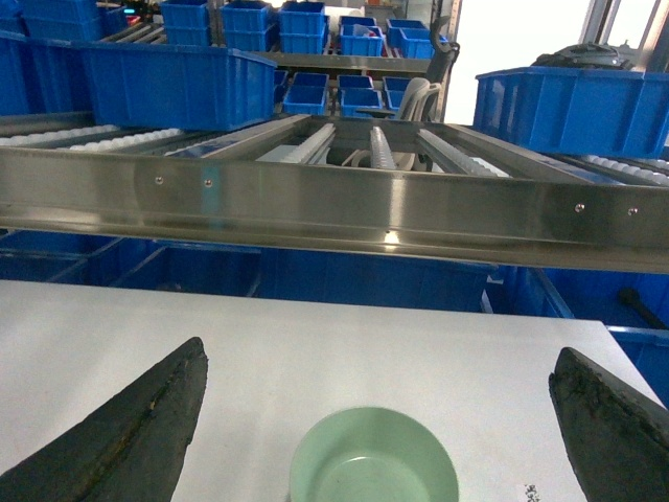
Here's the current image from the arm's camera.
The distance from the fingertips to the green bowl is 28.6 centimetres.
